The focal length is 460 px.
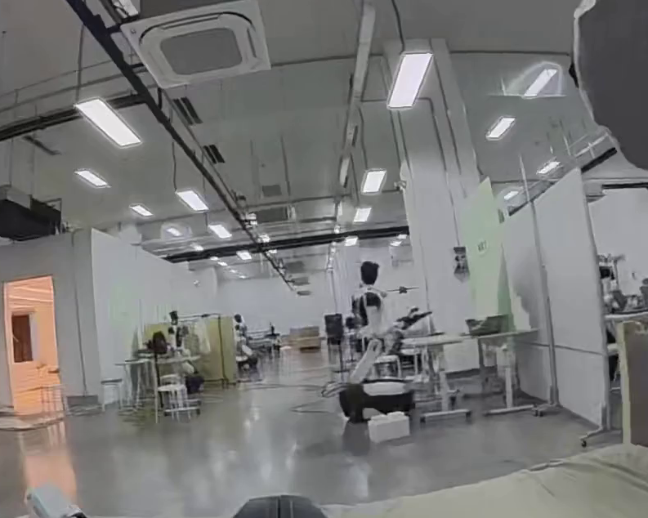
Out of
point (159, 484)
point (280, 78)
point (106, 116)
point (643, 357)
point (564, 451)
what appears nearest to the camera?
point (643, 357)

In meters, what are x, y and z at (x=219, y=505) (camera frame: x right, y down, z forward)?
(-0.605, 1.469, 2.450)

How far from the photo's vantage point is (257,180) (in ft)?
28.365

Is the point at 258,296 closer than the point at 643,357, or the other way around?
the point at 643,357

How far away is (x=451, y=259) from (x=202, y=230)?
14.052 feet

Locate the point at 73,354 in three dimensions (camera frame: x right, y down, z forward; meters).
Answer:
(-3.893, 1.449, 6.413)

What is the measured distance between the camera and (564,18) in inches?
238.07

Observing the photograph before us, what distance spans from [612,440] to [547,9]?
611.2 centimetres

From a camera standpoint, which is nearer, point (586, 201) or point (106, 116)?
point (586, 201)

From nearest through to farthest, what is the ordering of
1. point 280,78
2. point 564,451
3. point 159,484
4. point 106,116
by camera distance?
point 564,451
point 159,484
point 106,116
point 280,78

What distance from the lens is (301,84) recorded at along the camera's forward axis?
24.479 feet

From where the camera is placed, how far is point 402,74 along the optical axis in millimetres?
4596

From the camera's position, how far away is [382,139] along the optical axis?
7644 millimetres

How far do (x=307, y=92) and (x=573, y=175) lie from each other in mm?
5702

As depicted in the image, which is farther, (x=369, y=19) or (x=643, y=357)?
(x=369, y=19)

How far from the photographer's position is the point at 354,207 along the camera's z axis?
8186mm

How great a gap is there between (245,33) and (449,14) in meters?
4.126

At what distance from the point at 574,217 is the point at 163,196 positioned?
6.855 meters

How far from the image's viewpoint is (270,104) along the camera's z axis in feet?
25.892

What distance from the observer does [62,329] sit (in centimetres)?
647.4

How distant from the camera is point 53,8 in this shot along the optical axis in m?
4.599

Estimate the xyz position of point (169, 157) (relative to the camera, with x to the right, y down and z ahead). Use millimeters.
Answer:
(-2725, -1862, 7876)

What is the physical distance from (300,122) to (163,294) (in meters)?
3.949
